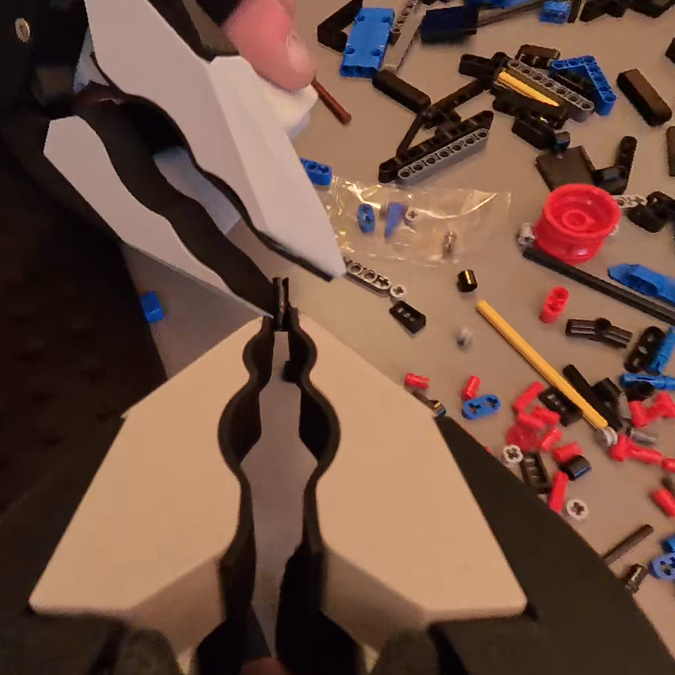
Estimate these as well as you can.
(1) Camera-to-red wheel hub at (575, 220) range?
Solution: Approximately 9.9 in.
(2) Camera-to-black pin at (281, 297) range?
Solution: Approximately 6.2 in.
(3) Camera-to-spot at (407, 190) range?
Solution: Approximately 10.8 in.
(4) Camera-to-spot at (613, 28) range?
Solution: Approximately 13.2 in.
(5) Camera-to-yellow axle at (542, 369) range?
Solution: Approximately 8.8 in.
